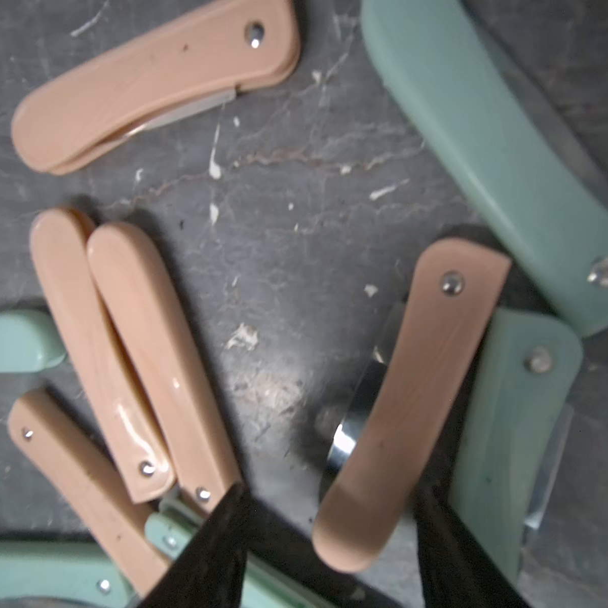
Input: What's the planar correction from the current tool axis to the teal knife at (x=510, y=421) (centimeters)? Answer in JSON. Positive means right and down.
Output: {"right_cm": 4.5, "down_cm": -2.3}
